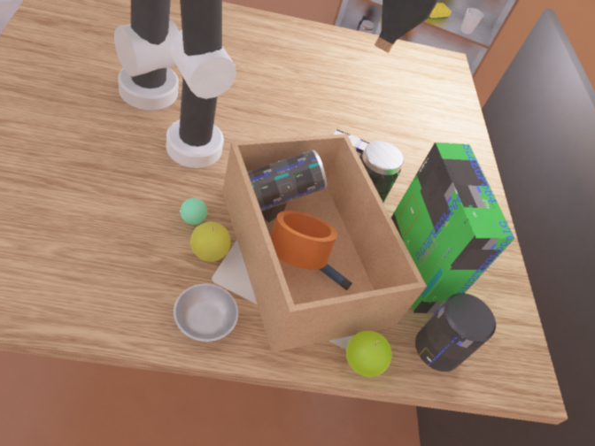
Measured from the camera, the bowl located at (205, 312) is seventy-six centimetres away.
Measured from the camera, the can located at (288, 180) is eighty-one centimetres away.
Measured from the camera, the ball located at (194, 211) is eighty-three centimetres away.
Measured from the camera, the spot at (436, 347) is seventy-six centimetres away.
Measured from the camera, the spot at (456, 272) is seventy-six centimetres away.
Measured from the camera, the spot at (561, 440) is ninety-nine centimetres away.
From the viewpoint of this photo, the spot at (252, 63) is one hundred sixteen centimetres away.
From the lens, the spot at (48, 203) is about eighty-two centimetres away.
